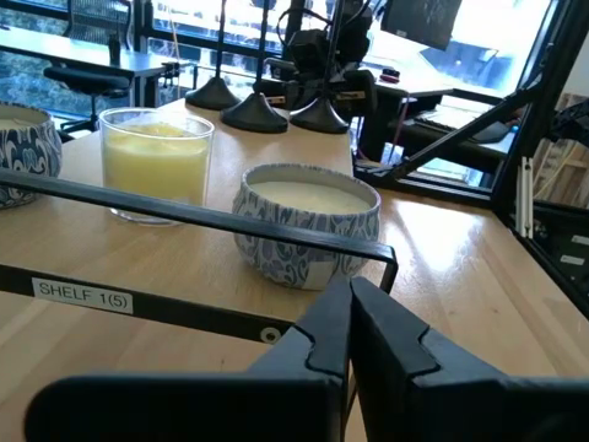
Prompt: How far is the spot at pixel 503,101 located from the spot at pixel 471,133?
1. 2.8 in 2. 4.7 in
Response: 1

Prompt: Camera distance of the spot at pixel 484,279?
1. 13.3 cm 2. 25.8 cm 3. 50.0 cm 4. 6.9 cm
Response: 3

